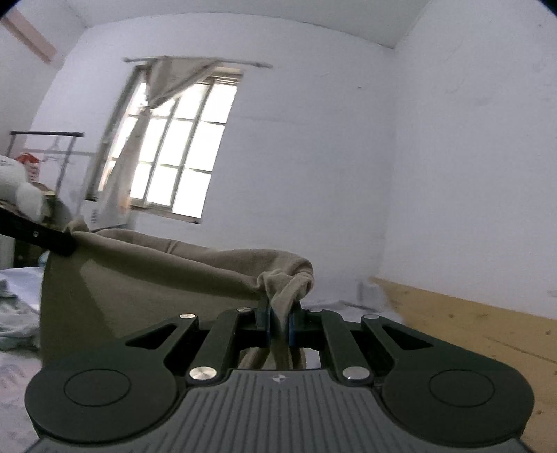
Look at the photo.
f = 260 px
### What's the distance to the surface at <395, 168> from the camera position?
159 centimetres

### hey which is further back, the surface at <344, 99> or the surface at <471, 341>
The surface at <344, 99>

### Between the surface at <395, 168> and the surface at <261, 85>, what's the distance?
108 centimetres

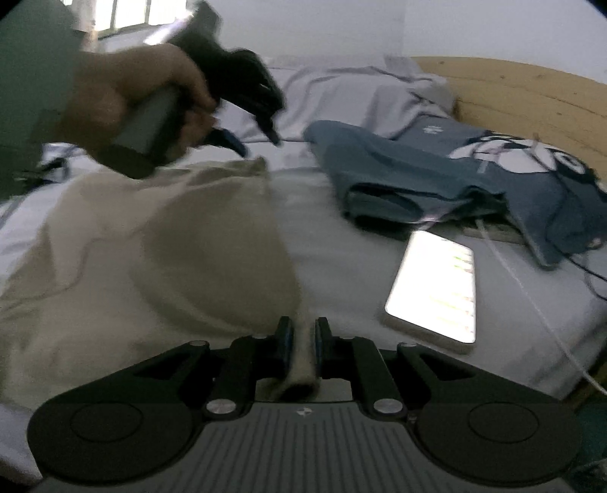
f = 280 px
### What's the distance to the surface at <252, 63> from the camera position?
22 centimetres

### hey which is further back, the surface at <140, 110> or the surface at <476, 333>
The surface at <476, 333>

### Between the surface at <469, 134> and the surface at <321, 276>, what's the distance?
63 centimetres

